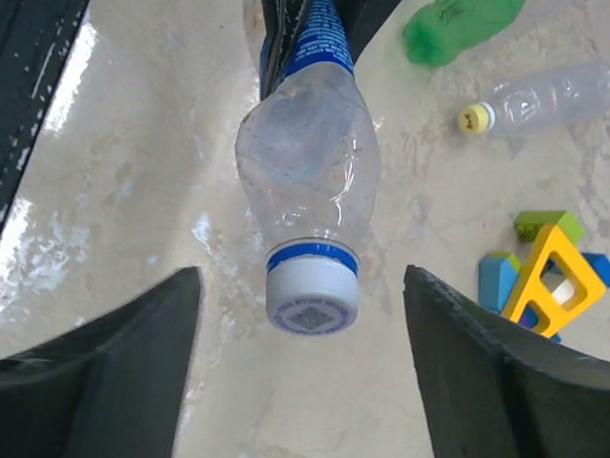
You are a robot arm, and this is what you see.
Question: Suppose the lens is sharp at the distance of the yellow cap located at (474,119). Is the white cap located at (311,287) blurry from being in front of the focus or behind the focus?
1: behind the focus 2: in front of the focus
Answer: 2

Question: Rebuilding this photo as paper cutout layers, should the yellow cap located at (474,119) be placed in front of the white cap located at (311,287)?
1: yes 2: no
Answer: 2

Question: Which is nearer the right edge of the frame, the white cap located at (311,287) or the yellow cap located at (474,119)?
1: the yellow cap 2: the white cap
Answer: 1

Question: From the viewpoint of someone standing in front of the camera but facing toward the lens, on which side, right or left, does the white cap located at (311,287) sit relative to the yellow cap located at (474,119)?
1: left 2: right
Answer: 2

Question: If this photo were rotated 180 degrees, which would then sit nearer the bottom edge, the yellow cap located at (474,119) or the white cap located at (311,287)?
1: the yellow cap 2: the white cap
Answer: 1

